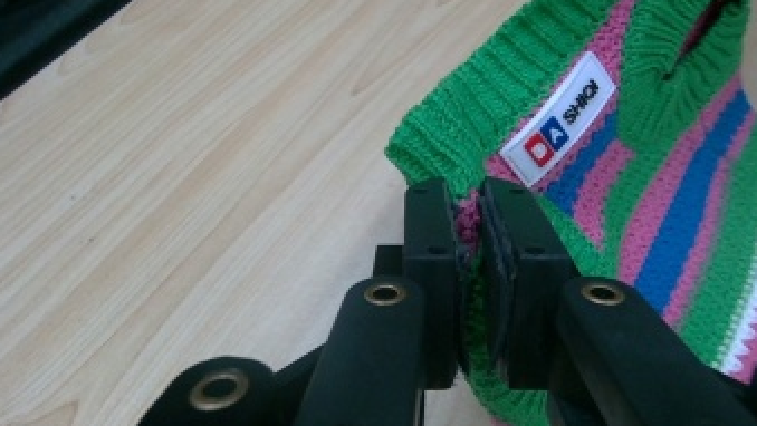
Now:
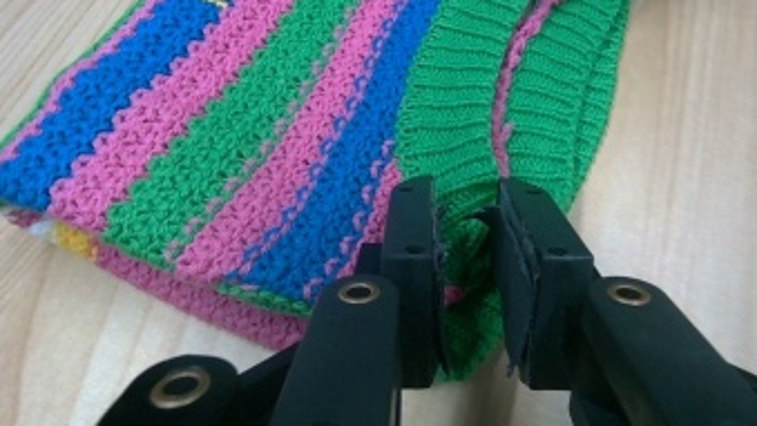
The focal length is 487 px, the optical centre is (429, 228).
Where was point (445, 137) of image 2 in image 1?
moved
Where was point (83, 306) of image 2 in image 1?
out of view
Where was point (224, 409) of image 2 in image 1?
on the gripper
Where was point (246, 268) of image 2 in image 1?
out of view
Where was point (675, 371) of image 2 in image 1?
on the gripper
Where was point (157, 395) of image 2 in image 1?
on the gripper
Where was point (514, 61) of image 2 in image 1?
out of view
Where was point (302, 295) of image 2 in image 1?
out of view
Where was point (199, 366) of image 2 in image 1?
on the gripper
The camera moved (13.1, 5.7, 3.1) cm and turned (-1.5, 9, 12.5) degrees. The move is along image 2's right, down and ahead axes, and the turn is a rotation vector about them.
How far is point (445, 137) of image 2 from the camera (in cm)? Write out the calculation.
In image 1: it moved, so can't triangulate
Depth by eye: about 10.8 cm
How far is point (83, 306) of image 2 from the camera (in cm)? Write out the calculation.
In image 1: out of view, so can't triangulate
Depth by eye: about 11.8 cm
